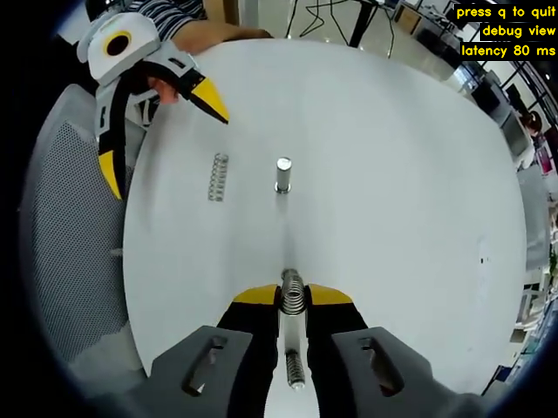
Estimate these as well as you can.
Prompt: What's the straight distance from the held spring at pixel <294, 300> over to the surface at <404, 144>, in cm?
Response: 26

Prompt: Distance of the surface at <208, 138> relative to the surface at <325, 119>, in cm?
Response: 15

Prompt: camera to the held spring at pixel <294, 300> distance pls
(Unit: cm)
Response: 10

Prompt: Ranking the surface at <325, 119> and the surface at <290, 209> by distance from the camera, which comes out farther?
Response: surface at <325, 119>

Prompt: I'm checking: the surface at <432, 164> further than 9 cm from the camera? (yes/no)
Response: yes

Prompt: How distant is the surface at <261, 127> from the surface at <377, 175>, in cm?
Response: 15

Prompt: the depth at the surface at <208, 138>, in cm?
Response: 21

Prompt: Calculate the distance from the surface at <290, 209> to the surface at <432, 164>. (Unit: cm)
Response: 24

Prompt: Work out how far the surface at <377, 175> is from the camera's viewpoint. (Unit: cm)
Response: 20

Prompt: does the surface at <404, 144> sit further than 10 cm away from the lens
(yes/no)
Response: yes

